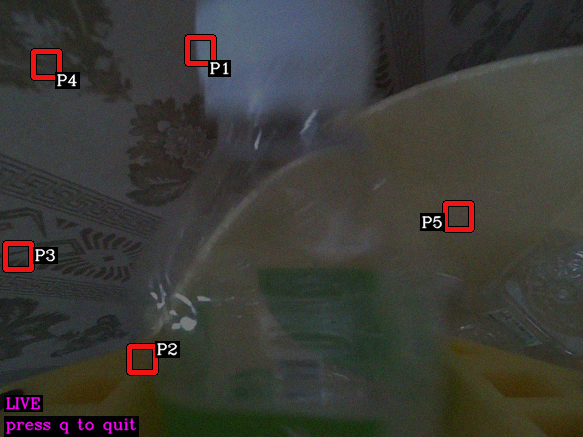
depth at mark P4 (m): 0.090
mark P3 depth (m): 0.137
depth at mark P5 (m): 0.185
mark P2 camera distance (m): 0.075
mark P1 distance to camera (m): 0.107
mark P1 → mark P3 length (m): 0.107
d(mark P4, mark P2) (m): 0.078
